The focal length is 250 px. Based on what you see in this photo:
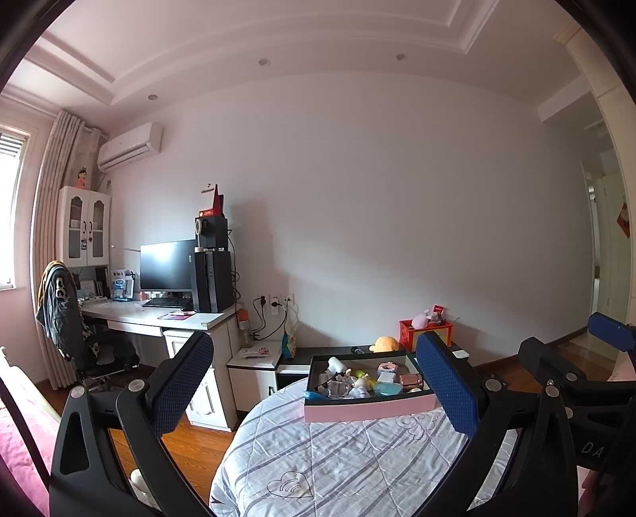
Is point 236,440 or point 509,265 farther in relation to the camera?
point 509,265

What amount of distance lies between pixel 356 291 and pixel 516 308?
1.480m

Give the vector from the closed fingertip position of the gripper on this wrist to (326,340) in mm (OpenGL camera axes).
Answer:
(95, -508, -1514)

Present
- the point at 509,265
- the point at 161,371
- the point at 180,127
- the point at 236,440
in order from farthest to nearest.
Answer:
the point at 180,127, the point at 509,265, the point at 236,440, the point at 161,371

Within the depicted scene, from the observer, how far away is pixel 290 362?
4.659 ft

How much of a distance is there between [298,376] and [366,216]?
1116 mm

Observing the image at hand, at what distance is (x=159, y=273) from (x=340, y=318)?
135.0cm

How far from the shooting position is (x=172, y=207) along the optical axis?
1722mm

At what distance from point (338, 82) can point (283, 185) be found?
1.040 m

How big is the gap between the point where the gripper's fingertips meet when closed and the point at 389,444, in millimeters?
387

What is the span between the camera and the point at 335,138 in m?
1.639

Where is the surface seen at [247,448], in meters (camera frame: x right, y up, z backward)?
(-0.118, -0.339, -0.339)

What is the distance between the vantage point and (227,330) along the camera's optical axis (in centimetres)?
137.6

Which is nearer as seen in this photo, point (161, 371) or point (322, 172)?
point (161, 371)

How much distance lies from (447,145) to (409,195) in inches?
23.48

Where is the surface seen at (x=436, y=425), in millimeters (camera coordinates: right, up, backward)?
(244, -324, -360)

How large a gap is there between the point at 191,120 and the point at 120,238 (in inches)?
49.95

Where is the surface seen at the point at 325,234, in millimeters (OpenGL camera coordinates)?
(84, 183, -1643)

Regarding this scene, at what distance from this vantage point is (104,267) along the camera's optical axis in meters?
1.744

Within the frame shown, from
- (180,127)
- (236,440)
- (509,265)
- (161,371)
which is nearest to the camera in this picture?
(161,371)

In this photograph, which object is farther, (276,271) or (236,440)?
(276,271)

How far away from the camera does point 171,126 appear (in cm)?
172.5

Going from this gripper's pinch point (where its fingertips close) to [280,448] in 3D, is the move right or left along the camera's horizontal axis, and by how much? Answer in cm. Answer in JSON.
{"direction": "left", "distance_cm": 5.8}

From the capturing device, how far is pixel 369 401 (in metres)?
0.427

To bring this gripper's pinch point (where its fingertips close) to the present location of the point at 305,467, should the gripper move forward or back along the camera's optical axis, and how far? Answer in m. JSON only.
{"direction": "forward", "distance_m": 0.166}

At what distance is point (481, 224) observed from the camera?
5.152 feet

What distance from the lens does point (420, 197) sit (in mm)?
1604
